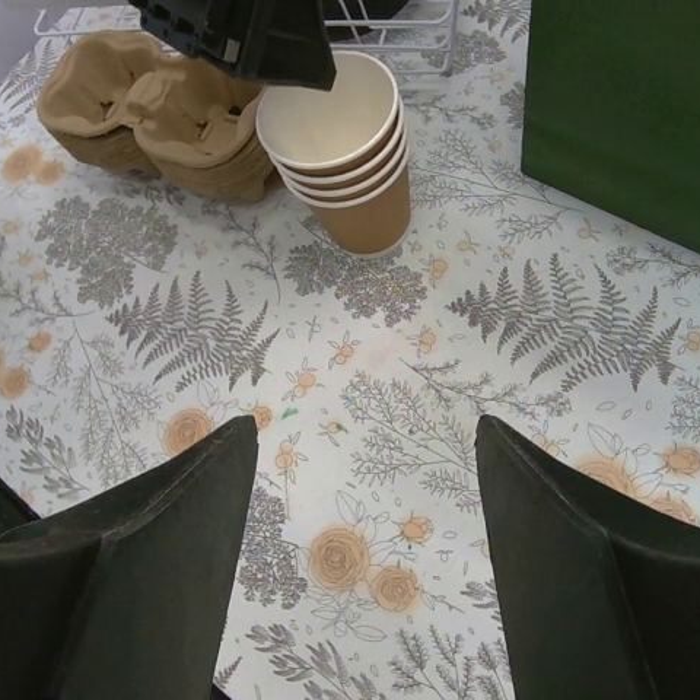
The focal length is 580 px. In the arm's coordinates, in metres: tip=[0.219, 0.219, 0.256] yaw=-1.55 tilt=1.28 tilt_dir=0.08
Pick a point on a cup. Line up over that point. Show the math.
Cup: at (315, 131)
Going straight down, the gripper lands at: (448, 529)
Gap right in the picture ≈ -0.065 m
Gap up in the picture ≈ 0.242 m
Picture right, in the arm's axes = (cos(yaw), sin(yaw)) = (cos(-1.55), sin(-1.55)) = (0.021, -1.000)
Picture up, in the arm's axes = (-sin(yaw), cos(yaw)) = (1.000, 0.021)
Move = gap right * picture right + gap up * picture up = -0.065 * (0.021, -1.000) + 0.242 * (1.000, 0.021) = (0.241, 0.070) m
Goal = tip + move = (0.219, 0.219) + (0.241, 0.070) = (0.460, 0.289) m
Length of the move = sqrt(0.241^2 + 0.070^2) = 0.251 m
Already lined up (within 0.02 m)? 0.251 >= 0.02, so no
